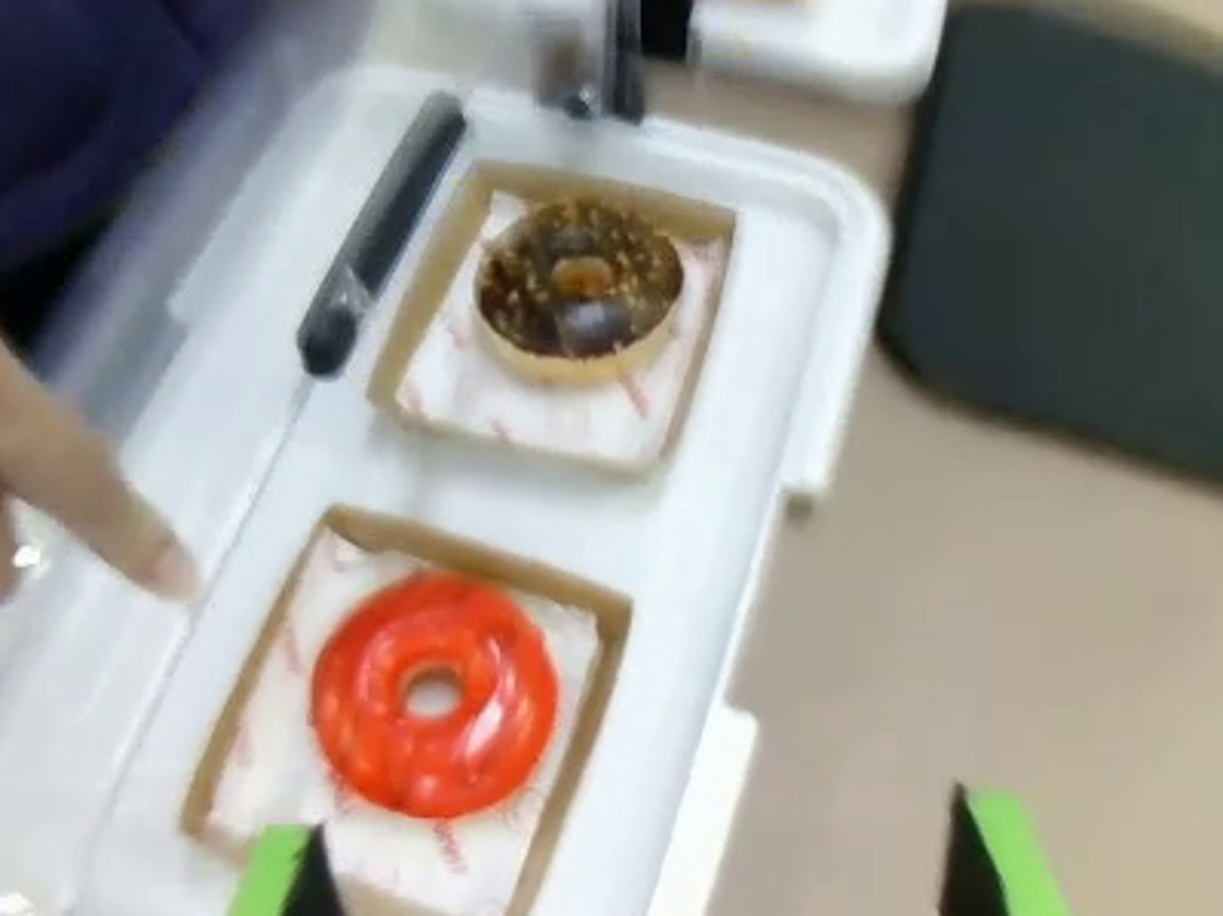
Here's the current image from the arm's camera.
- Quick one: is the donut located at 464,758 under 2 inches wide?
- No.
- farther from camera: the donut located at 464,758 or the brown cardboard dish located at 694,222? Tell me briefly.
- The more distant is the brown cardboard dish.
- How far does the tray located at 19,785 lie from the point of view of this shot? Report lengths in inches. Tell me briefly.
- 16.3 inches, roughly.
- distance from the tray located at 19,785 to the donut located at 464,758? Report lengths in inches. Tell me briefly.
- That's roughly 7.7 inches.
